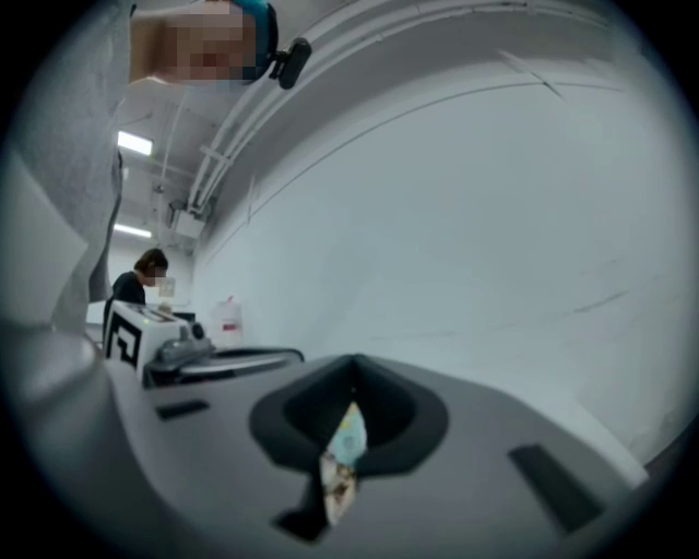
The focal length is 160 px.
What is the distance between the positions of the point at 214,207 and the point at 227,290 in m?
2.27

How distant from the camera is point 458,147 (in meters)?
0.49

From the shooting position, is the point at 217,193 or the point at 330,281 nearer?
the point at 330,281

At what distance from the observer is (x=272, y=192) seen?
120.5 cm

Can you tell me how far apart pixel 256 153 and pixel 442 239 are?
256.7 centimetres

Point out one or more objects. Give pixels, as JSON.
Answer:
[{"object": "toy", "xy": [340, 448]}]

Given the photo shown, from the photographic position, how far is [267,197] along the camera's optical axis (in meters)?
1.25

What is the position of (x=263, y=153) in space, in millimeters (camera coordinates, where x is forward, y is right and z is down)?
(1584, -1068, -1489)

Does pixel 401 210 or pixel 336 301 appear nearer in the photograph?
pixel 401 210

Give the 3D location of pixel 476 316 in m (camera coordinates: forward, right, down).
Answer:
(0.433, 0.390, 0.126)

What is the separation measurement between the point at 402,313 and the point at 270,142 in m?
2.33

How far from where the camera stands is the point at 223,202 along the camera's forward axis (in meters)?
2.20

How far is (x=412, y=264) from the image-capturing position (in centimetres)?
56.7

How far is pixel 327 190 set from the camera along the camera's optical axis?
841mm

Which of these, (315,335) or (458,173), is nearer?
(458,173)

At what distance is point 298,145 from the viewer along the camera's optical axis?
1.14m

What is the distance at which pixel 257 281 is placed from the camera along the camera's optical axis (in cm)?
113.9

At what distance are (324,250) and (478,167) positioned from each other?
2.447ft
